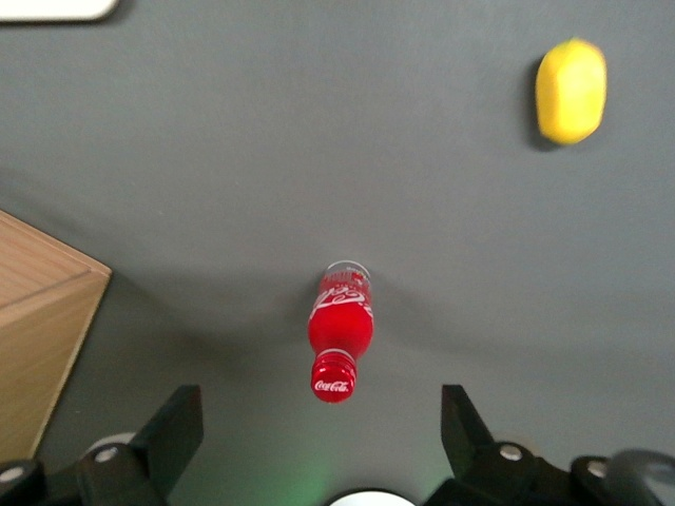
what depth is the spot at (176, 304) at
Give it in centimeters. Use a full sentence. The distance from the camera to the spot at (176, 304) is 43.6 cm.
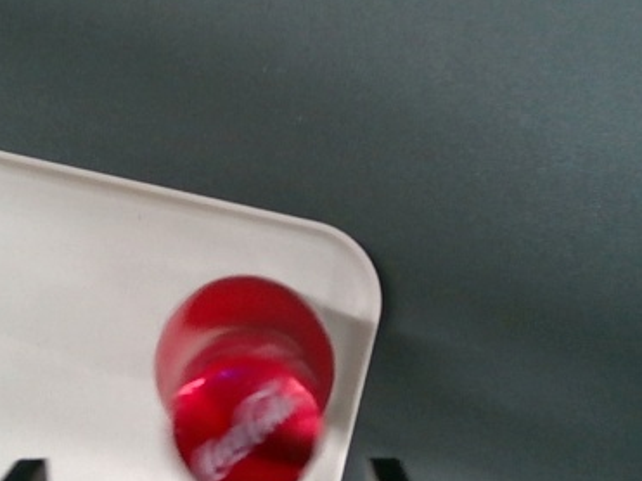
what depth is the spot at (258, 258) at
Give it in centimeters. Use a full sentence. The distance from the camera to the spot at (258, 258) is 30.5 cm.
